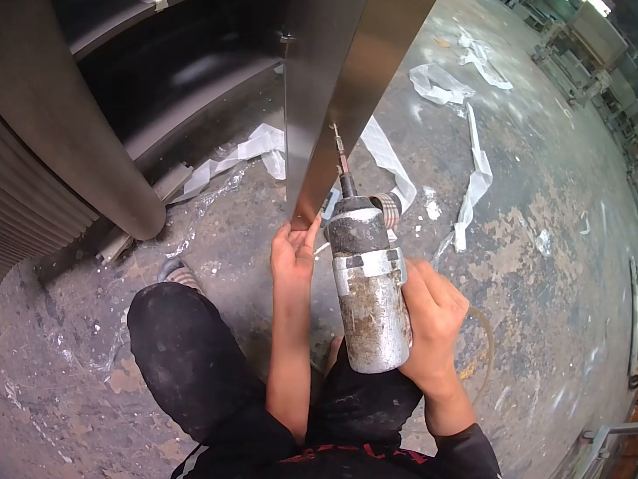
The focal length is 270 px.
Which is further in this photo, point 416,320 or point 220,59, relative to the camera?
point 220,59

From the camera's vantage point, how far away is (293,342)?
1.223 feet

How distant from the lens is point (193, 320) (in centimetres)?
25.8

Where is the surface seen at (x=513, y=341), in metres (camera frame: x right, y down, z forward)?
(0.774, 0.402, 0.815)

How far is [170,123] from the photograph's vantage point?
48.6 centimetres

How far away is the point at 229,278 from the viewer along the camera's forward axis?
0.67m

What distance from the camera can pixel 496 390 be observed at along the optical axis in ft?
2.42

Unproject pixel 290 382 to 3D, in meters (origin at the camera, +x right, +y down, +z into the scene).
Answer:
(-0.040, 0.209, 0.356)

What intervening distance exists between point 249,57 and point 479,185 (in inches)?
38.06

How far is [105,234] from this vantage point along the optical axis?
605 mm

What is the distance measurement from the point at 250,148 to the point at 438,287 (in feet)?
2.25

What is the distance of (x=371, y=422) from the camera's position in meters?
0.33

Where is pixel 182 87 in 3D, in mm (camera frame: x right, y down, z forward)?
(-329, -369, 520)

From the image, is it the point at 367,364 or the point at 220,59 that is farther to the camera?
the point at 220,59

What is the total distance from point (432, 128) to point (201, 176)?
912 mm

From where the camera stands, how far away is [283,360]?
1.196 ft

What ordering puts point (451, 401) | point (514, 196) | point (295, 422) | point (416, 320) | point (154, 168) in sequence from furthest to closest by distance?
point (514, 196), point (154, 168), point (295, 422), point (451, 401), point (416, 320)

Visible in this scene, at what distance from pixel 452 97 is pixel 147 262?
1.41 metres

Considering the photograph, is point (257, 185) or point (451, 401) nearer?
point (451, 401)

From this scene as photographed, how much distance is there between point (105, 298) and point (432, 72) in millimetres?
1558

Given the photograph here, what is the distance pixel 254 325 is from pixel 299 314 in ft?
1.09

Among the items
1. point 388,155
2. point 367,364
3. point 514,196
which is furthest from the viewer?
point 514,196

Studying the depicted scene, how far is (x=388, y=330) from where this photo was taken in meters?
0.17
